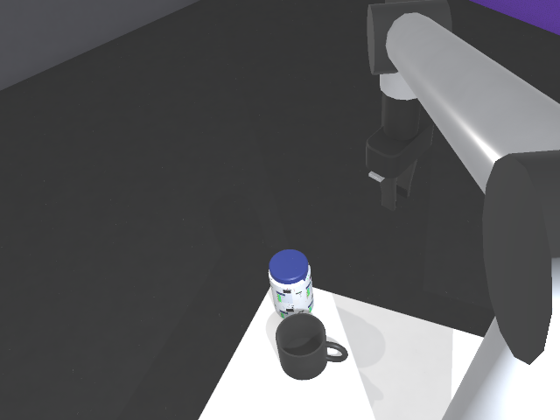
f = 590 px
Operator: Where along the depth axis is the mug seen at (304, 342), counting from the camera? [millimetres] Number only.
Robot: 1019
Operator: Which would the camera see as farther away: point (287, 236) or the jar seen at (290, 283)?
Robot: point (287, 236)
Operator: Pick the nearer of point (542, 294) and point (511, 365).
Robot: point (542, 294)
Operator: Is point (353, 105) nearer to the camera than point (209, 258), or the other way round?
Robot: point (209, 258)
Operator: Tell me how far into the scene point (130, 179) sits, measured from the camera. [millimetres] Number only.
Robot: 2513
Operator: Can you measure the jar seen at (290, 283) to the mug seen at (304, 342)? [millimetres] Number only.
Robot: 119
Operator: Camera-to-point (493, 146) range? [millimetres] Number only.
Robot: 301
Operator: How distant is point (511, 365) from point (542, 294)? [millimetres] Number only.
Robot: 111
